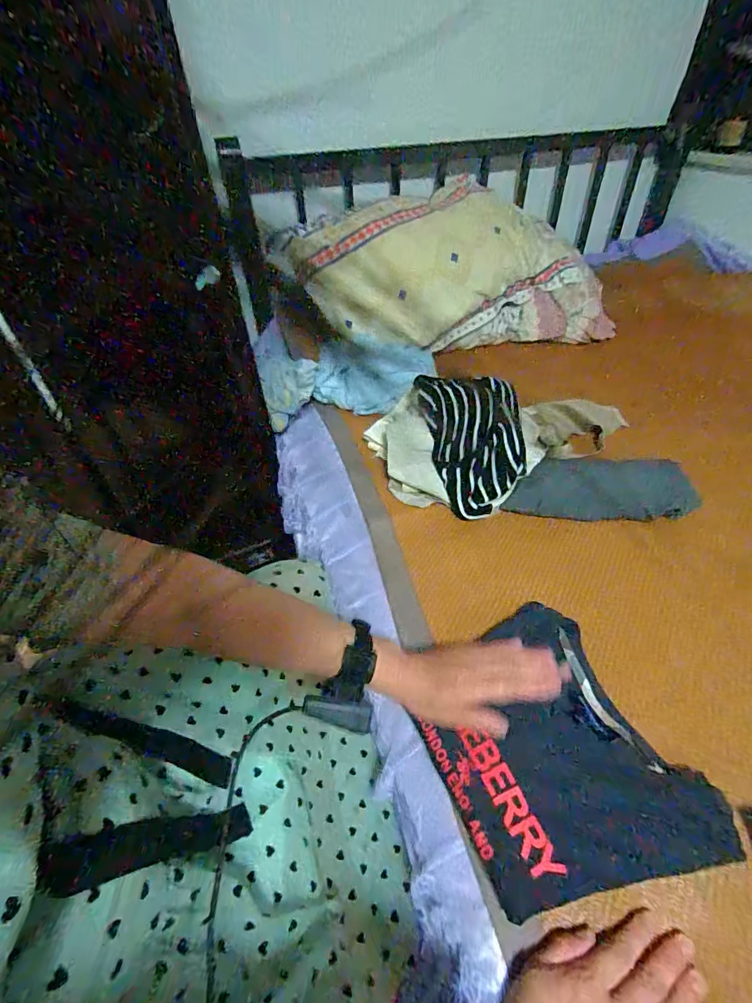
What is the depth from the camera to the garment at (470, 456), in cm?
72.3
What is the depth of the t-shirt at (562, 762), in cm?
44.0
